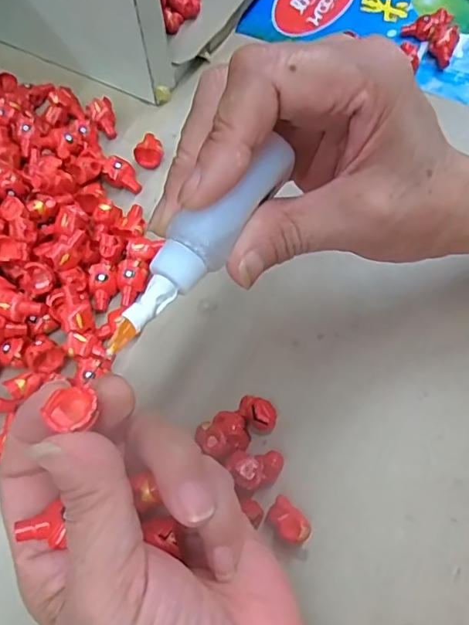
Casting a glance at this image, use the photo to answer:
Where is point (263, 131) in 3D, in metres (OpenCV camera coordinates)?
(0.009, -0.055, 0.172)

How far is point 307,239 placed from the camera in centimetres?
19.3

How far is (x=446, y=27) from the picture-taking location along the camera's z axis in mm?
381

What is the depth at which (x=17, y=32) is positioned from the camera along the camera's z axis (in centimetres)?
40.3

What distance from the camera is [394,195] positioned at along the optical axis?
7.33 inches

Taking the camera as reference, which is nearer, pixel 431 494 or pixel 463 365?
pixel 431 494

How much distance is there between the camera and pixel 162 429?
0.192m

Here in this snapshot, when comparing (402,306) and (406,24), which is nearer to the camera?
(402,306)

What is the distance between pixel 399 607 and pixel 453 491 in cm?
5.8

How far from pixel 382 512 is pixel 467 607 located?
0.170 ft

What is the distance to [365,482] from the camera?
0.846ft

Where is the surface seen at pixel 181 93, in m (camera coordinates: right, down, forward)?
(-0.035, -0.149, 0.384)

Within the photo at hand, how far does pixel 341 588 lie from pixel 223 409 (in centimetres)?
9.7

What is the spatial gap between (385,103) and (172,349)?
0.154 metres

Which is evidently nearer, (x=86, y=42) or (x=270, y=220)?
(x=270, y=220)

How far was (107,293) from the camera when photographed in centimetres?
30.5

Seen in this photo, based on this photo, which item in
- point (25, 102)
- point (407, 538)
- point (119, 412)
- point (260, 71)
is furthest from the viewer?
point (25, 102)

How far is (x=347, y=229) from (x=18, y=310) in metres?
0.183

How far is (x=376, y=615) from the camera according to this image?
0.758 ft

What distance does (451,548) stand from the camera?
243 millimetres

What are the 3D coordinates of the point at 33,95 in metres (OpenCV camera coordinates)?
(-0.135, -0.146, 0.383)

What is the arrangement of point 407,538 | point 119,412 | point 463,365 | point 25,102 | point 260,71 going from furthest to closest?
point 25,102 > point 463,365 > point 407,538 > point 119,412 > point 260,71

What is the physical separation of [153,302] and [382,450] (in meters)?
0.147
